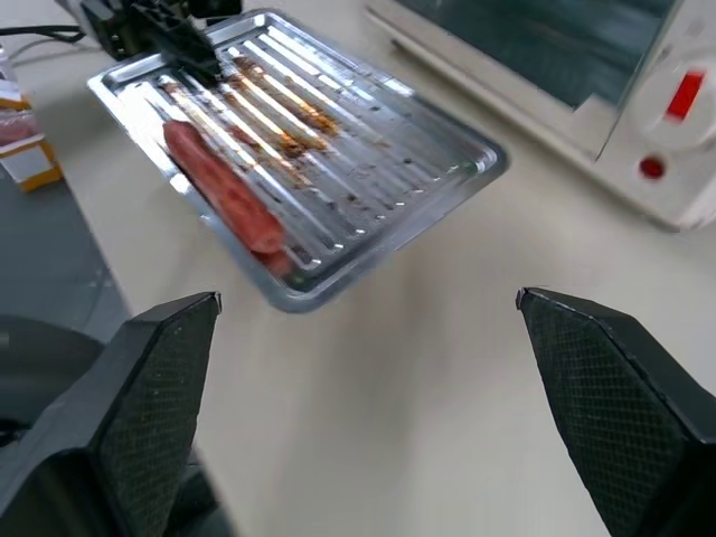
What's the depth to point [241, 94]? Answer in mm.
~288 millimeters
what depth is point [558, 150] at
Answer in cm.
~28.0 centimeters
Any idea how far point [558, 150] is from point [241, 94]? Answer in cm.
~21.0 centimeters
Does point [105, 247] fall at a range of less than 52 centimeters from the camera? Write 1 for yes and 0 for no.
1
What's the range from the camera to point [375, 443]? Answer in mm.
~194 millimeters
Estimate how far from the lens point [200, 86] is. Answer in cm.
~28.6 centimeters
